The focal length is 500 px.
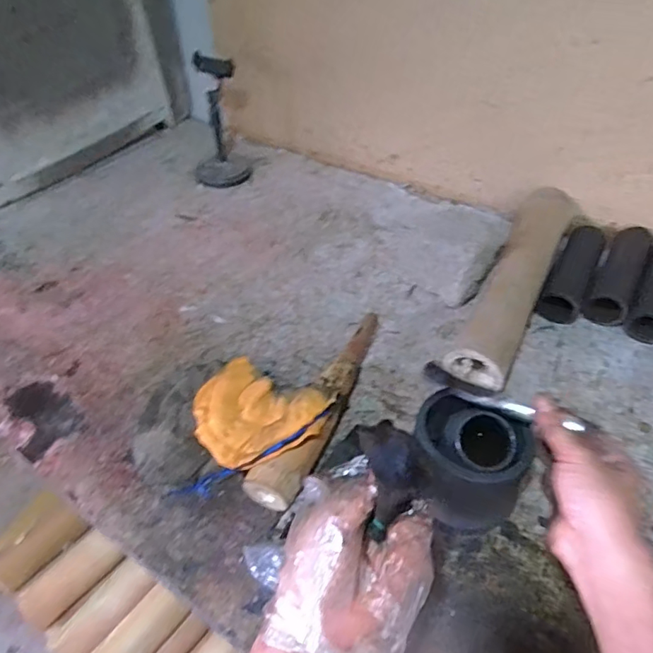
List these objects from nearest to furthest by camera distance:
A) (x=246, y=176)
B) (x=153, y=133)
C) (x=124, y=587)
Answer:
(x=124, y=587) → (x=246, y=176) → (x=153, y=133)

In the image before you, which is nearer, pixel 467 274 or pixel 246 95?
pixel 467 274

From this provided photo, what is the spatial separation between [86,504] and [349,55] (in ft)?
2.634

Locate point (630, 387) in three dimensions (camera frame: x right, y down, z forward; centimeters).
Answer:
(37.2, 7.5, 61.4)

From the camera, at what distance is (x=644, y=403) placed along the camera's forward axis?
59.7cm

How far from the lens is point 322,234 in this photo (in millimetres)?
844

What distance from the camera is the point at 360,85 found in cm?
89.8

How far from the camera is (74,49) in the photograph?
33.90 inches

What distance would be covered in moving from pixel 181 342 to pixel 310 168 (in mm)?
495

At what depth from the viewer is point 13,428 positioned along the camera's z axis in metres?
0.578

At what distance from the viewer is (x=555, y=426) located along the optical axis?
40.8 centimetres

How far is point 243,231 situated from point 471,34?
46.3cm

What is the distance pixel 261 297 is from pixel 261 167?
0.370m

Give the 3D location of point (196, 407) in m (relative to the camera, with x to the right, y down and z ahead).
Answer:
(-0.146, 0.091, 0.563)

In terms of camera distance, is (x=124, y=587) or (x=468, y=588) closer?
(x=468, y=588)

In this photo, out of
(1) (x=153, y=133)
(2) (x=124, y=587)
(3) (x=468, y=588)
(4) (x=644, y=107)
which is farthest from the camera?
(1) (x=153, y=133)

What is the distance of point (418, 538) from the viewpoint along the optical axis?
0.342 meters

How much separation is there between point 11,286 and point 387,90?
0.687 m

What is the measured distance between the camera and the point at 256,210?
2.900 feet

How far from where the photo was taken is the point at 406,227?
33.21 inches

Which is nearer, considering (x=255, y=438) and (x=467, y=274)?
(x=255, y=438)

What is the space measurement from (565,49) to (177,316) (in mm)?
642

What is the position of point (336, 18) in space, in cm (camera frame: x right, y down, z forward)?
(1.7, -52.4, 85.4)
